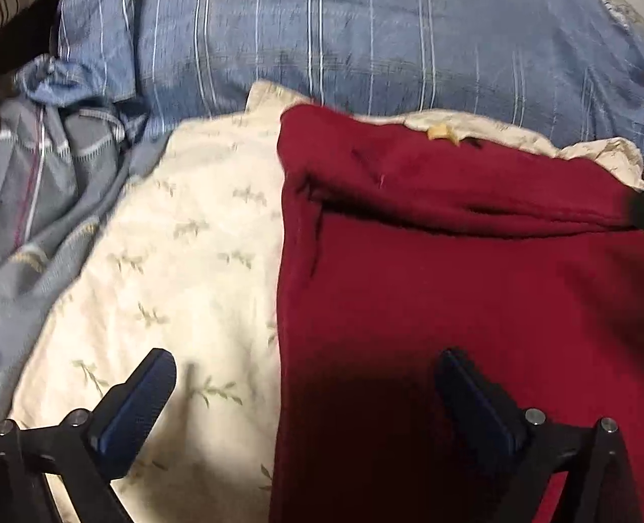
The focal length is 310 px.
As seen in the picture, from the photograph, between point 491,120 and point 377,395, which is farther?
point 491,120

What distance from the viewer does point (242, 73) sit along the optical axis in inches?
13.54

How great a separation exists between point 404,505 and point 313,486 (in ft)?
0.11

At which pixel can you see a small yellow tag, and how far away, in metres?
[441, 133], 0.325 metres

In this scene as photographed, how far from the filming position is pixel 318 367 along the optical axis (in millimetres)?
123

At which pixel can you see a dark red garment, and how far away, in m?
(474, 283), 0.160 m

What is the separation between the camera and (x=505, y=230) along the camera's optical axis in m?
0.19

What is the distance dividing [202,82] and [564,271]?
44.8cm

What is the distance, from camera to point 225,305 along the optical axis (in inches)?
5.69

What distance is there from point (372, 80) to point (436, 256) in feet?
0.98

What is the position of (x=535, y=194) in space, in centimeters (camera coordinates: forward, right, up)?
(20.7, 17.5, 5.4)

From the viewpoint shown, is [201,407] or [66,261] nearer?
[201,407]

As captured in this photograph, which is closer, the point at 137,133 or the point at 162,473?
the point at 162,473

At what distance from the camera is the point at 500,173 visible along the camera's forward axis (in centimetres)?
22.1

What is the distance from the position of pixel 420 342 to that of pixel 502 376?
45mm

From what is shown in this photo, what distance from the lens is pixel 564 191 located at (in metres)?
0.21

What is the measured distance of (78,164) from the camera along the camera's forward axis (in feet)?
0.91

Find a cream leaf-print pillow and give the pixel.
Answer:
[181, 253]

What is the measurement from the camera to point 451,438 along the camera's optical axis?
102mm

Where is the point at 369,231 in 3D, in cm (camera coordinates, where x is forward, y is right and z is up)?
(18.5, 2.9, 1.8)

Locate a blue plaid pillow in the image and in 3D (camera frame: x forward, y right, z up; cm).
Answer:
[373, 31], at (33.2, 7.3, 30.9)
